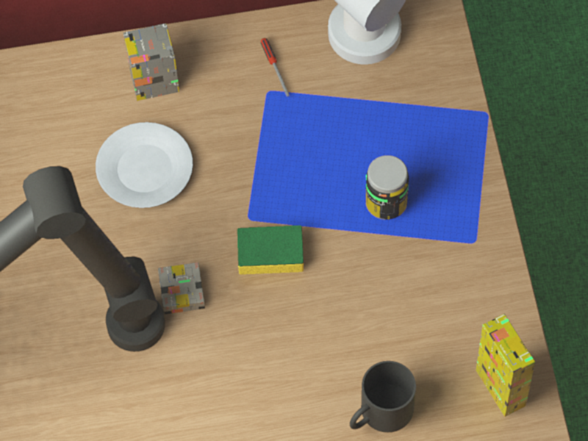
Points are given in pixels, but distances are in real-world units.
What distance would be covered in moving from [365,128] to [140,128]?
38.5cm

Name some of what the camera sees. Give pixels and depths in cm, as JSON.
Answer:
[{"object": "box", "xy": [181, 288], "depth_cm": 342.0}, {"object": "mug", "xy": [386, 398], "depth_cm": 335.1}]

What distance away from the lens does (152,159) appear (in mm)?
3558

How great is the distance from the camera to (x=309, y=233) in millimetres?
3493

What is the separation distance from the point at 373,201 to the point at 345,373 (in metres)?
0.294

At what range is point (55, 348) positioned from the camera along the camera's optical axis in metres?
3.406

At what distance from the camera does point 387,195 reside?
342.0 centimetres

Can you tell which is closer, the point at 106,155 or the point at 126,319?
the point at 126,319

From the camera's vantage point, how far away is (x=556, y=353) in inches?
168.20

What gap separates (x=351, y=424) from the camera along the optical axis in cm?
327.3

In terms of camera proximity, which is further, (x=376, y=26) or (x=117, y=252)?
(x=376, y=26)

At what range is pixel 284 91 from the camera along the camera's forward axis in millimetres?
3608

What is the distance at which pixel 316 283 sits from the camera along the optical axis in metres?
3.450

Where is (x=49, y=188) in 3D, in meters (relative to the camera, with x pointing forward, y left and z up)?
(2.950, 0.345, 0.045)

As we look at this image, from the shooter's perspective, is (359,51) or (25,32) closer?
(359,51)

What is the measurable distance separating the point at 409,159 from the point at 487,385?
0.436 metres

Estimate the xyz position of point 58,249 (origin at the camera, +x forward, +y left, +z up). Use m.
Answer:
(3.488, 0.393, -0.048)

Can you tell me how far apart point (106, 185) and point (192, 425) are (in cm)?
45.4
